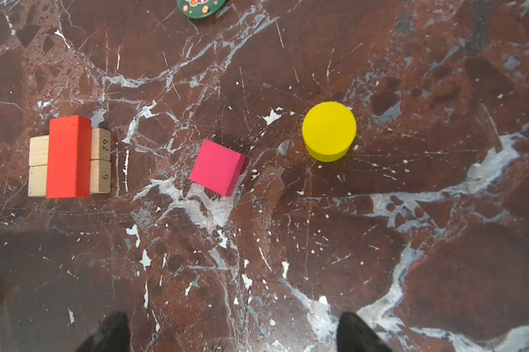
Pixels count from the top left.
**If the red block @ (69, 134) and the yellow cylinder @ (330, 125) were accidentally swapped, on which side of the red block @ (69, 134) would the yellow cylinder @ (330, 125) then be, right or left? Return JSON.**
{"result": "left"}

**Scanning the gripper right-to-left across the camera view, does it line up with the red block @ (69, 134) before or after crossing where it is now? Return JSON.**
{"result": "after"}

